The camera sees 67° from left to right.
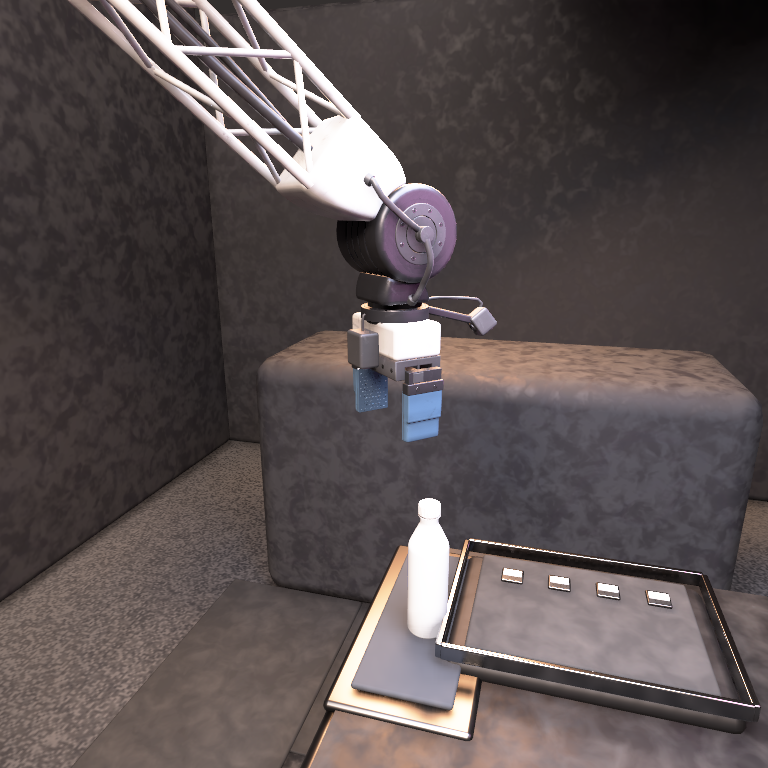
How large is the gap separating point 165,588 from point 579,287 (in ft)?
5.694

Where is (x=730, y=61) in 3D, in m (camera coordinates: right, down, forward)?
(1.104, -1.027, 1.860)

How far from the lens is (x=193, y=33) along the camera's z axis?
2.280 meters

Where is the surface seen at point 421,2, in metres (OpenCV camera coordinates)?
(0.132, -1.342, 2.054)

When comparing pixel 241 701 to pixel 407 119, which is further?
pixel 407 119

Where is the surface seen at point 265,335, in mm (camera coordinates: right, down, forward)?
(-525, -215, 2589)

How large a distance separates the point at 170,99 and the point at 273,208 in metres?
0.533

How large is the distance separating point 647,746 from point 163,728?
98.6 centimetres

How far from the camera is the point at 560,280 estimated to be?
2.184 meters

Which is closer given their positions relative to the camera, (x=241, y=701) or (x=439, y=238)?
(x=439, y=238)

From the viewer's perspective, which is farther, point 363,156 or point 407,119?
point 407,119

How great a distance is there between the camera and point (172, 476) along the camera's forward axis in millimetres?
2371

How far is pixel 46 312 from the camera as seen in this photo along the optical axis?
171.5 centimetres

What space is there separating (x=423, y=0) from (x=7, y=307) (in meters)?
1.693

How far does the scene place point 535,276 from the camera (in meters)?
2.205

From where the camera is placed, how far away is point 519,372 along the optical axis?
137.9cm

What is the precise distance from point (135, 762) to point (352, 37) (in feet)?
7.500

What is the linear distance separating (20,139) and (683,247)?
209.5cm

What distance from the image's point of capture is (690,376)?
4.407 ft

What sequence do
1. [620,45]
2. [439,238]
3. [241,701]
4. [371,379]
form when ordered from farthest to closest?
[620,45] > [241,701] > [371,379] > [439,238]

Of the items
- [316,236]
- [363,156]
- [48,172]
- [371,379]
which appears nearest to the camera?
[363,156]

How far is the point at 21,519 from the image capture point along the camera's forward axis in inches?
66.39

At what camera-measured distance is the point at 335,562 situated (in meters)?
1.598
